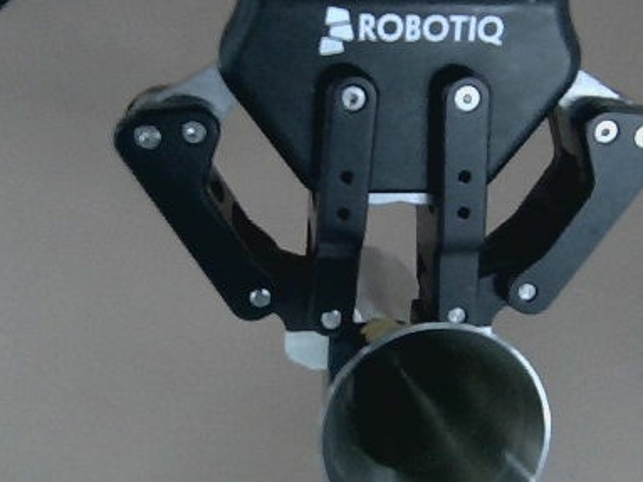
Give me the range from the camera to the spot at pixel (212, 454). [inches] 17.6 inches
dist the spot at pixel (586, 370) to the spot at pixel (67, 44)? [inches] 14.1 inches
I'd like to know how much farther the spot at pixel (586, 370) is than the spot at pixel (516, 301) from where the camera is. [inches] 10.3 inches
how far away is the spot at pixel (306, 259) from the camera in this shot
[inches] 7.5 inches
Can you tell if the spot at pixel (427, 193) is closer to the camera than the spot at pixel (150, 272)? yes
